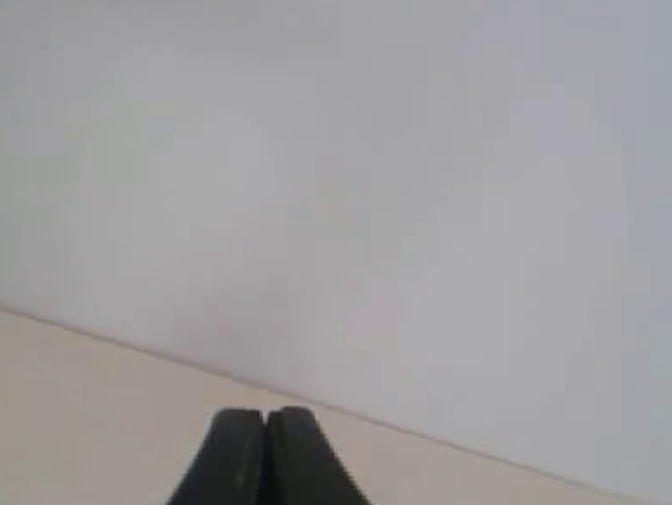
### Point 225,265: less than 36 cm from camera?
Nope.

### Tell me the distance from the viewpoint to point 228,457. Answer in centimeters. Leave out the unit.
9.8

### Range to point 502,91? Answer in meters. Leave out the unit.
0.502

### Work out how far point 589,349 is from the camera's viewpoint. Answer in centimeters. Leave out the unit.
58.6

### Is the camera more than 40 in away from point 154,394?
Nope.

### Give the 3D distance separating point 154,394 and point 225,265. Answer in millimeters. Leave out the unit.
116

